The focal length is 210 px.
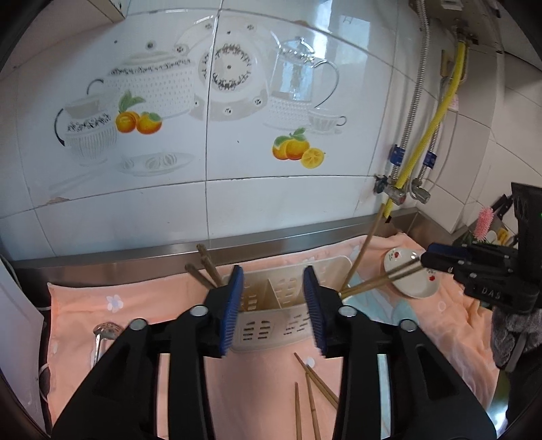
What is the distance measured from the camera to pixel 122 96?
6.82 inches

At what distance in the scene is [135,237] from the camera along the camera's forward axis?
289 mm

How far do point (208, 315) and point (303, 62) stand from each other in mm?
318

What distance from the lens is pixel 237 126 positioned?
10.38 inches

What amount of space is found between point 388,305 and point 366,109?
42.2 centimetres

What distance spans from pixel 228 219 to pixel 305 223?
0.161 meters

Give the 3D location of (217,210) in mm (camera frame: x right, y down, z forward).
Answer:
(-89, -14, 328)

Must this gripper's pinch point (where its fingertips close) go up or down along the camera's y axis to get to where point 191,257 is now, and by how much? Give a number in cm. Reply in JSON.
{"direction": "down", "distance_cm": 2.9}

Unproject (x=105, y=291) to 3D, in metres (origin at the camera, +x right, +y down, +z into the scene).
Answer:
(-0.311, 0.136, 0.277)

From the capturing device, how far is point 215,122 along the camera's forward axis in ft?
0.814

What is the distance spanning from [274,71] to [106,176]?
275 mm

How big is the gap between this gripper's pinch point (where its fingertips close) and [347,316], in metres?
0.064

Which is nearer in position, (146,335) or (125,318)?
(146,335)

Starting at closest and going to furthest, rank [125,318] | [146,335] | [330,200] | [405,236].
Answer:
[146,335] < [125,318] < [330,200] < [405,236]

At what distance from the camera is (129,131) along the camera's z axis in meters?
0.204

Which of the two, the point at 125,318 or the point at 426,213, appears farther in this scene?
the point at 426,213

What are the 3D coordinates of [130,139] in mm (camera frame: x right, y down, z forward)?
(-185, -103, 211)

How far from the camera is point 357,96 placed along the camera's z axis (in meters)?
0.299

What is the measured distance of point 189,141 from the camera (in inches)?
9.81

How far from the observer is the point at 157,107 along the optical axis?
20.4 centimetres

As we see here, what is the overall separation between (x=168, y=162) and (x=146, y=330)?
0.244 metres

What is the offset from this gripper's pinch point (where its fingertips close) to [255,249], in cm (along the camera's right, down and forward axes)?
(-3.2, 2.1, 24.3)

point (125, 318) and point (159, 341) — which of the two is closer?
point (159, 341)

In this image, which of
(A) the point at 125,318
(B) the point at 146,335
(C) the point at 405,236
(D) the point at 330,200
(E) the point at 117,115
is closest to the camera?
(B) the point at 146,335

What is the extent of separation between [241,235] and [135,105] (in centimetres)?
27.7

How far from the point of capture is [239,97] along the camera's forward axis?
24.0 centimetres

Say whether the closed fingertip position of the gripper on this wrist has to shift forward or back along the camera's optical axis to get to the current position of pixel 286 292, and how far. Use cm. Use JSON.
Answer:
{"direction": "forward", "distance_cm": 18.6}
